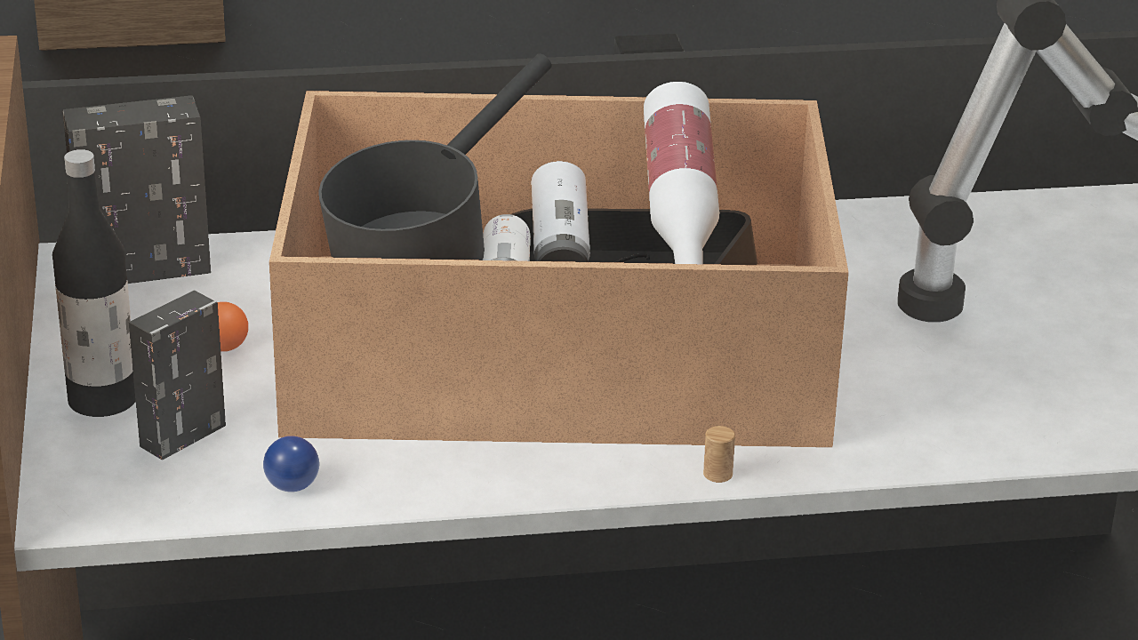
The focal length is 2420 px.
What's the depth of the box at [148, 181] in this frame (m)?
2.83
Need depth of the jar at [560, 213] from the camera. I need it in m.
2.70
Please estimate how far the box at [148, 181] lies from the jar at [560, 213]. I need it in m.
0.50
